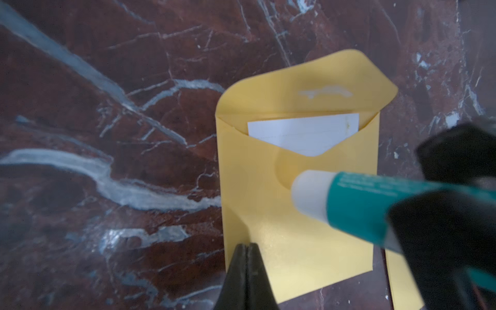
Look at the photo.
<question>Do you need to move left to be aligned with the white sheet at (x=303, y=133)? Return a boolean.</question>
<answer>false</answer>
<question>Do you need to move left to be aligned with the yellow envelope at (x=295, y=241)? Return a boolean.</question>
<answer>false</answer>
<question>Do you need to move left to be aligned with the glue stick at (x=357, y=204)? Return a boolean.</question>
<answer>false</answer>
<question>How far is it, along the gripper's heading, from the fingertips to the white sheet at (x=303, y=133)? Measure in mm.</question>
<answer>Around 35 mm forward.</answer>
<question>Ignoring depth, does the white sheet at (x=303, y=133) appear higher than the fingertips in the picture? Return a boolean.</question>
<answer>True.</answer>
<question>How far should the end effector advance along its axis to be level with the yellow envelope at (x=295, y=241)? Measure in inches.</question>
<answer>I'd say 0.5 in.</answer>
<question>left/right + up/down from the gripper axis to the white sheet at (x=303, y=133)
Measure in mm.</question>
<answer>Go 33 mm right and 52 mm up.</answer>
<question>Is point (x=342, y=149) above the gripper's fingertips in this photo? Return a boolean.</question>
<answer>True.</answer>
